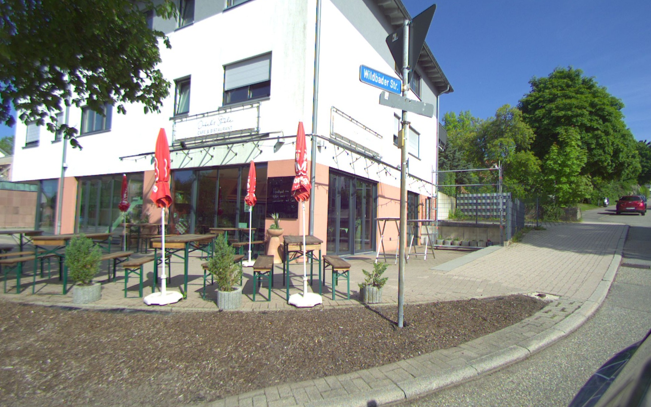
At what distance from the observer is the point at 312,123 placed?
8.92 metres

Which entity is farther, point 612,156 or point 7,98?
point 612,156

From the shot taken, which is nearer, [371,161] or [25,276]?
[25,276]

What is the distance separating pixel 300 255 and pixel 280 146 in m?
2.72

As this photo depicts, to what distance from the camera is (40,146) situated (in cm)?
1648

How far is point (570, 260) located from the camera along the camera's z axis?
8.09 meters

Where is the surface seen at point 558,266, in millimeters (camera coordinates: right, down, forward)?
(4868, 1263, 7418)

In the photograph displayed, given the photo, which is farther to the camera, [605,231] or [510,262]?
[605,231]

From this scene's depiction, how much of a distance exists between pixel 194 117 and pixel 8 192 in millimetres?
25111

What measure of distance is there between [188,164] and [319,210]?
4542 mm

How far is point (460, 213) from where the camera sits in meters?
24.4

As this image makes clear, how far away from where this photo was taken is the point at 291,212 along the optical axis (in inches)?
339

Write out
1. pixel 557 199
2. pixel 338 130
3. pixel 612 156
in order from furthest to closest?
pixel 612 156
pixel 557 199
pixel 338 130

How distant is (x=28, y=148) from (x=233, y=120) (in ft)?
46.5

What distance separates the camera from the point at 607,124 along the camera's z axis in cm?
2494

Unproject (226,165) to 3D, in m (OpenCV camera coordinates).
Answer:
(-2.83, -1.05, 10.07)

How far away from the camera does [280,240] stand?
879cm

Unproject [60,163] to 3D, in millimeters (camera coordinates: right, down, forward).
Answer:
(-11665, -1670, 15335)

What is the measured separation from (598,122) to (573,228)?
14611mm

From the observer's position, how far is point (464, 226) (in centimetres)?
1627

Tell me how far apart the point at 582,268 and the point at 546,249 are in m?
2.91

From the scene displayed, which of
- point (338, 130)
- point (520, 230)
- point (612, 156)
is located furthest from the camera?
point (612, 156)

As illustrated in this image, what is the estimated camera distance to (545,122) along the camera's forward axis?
26.0 m
